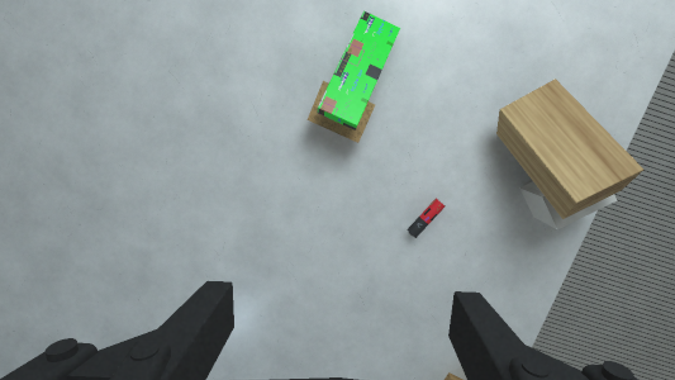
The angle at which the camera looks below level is 79°.
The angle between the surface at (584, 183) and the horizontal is 36°.
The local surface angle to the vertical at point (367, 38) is 66°.
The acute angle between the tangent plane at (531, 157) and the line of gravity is 1°.
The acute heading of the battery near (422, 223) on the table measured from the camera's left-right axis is 50°.
